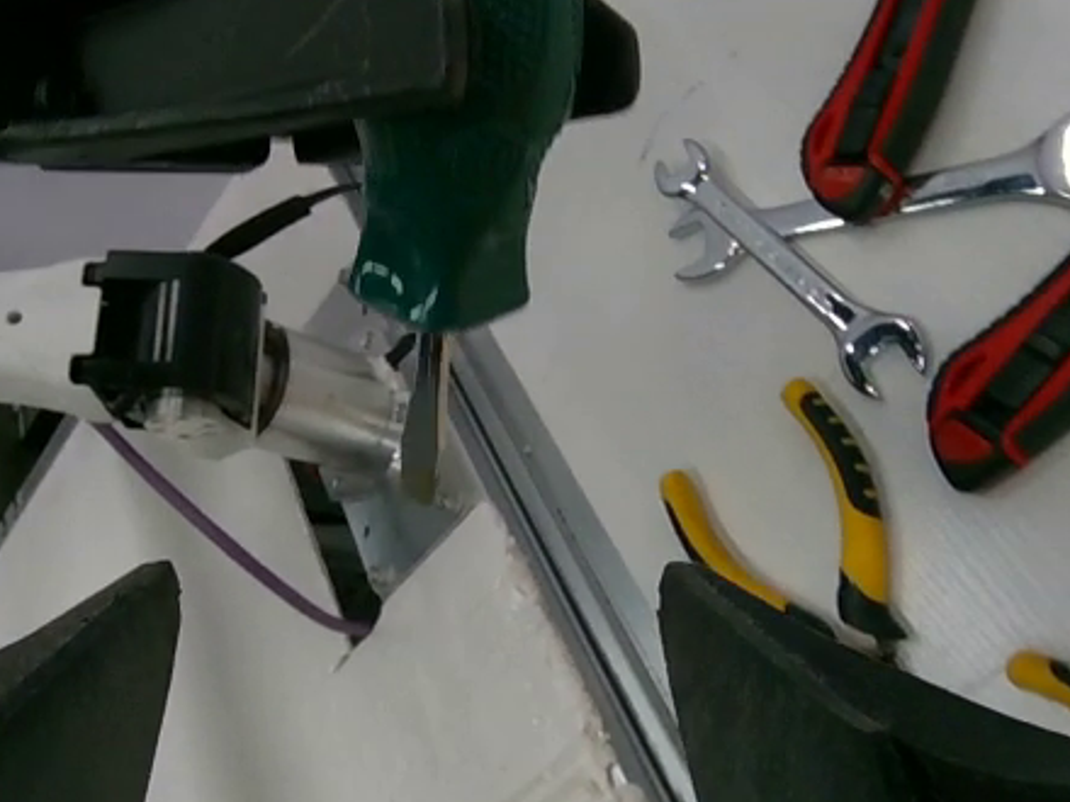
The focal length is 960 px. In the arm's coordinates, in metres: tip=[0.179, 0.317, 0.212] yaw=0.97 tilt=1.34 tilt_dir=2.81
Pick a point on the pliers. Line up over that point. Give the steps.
Pliers: at (871, 625)
Going straight down, the gripper lands at: (962, 688)
Error right in the image ≈ -0.021 m
Error up in the image ≈ 0.021 m
Image right, in the arm's axes = (cos(yaw), sin(yaw)) = (cos(0.97), sin(0.97)) = (0.565, 0.825)
Image up, in the arm's axes = (-sin(yaw), cos(yaw)) = (-0.825, 0.565)
Move = error right * image right + error up * image up = -0.021 * (0.565, 0.825) + 0.021 * (-0.825, 0.565) = (-0.029, -0.005) m
Goal = tip + move = (0.179, 0.317) + (-0.029, -0.005) = (0.150, 0.312) m
Distance to move = sqrt((-0.029)^2 + (-0.005)^2) = 0.029 m
Lined up already (within 0.02 m)? 0.029 >= 0.02, so no
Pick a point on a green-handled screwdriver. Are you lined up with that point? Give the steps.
Green-handled screwdriver: at (451, 173)
Going straight down, the gripper lands at: (962, 688)
Error right in the image ≈ 0.024 m, after correcting for the viewing angle (in raw pixels, the point is left of the landing spot)
Error up in the image ≈ 0.057 m
Image right, in the arm's axes = (cos(yaw), sin(yaw)) = (cos(0.97), sin(0.97)) = (0.565, 0.825)
Image up, in the arm's axes = (-sin(yaw), cos(yaw)) = (-0.825, 0.565)
Move = error right * image right + error up * image up = 0.024 * (0.565, 0.825) + 0.057 * (-0.825, 0.565) = (-0.033, 0.052) m
Goal = tip + move = (0.179, 0.317) + (-0.033, 0.052) = (0.146, 0.369) m
Distance to move = sqrt((-0.033)^2 + 0.052^2) = 0.062 m
Lined up (within 0.02 m)? 0.062 >= 0.02, so no
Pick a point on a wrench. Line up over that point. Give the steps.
Wrench: at (862, 331)
Going straight down, the gripper lands at: (962, 688)
Error right in the image ≈ -0.008 m
Error up in the image ≈ 0.123 m
Image right, in the arm's axes = (cos(yaw), sin(yaw)) = (cos(0.97), sin(0.97)) = (0.565, 0.825)
Image up, in the arm's axes = (-sin(yaw), cos(yaw)) = (-0.825, 0.565)
Move = error right * image right + error up * image up = -0.008 * (0.565, 0.825) + 0.123 * (-0.825, 0.565) = (-0.106, 0.063) m
Goal = tip + move = (0.179, 0.317) + (-0.106, 0.063) = (0.073, 0.380) m
Distance to move = sqrt((-0.106)^2 + 0.063^2) = 0.123 m
Lined up already (within 0.02 m)? 0.123 >= 0.02, so no
